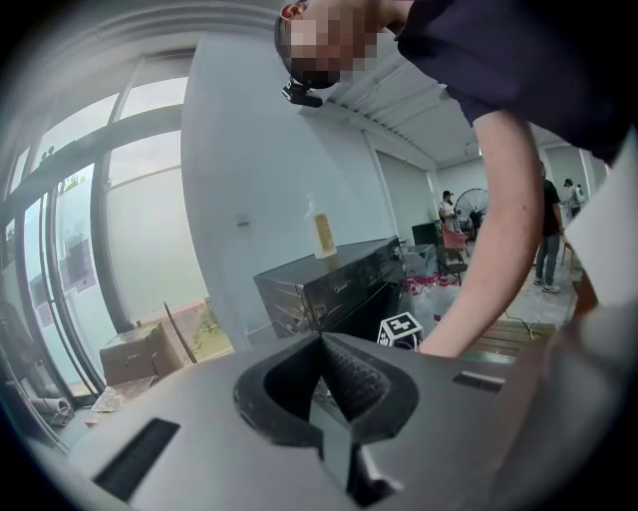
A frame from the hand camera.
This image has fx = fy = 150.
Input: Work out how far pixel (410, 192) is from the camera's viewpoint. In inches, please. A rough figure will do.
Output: roughly 133 in
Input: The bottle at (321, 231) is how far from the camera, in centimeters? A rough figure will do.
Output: roughly 69 cm
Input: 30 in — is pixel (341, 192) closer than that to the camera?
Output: no
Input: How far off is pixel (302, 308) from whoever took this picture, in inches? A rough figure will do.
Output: roughly 16 in
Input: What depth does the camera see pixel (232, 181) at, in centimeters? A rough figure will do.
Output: roughly 100 cm
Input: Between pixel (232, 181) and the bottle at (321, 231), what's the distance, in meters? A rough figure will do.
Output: roughly 0.88 m
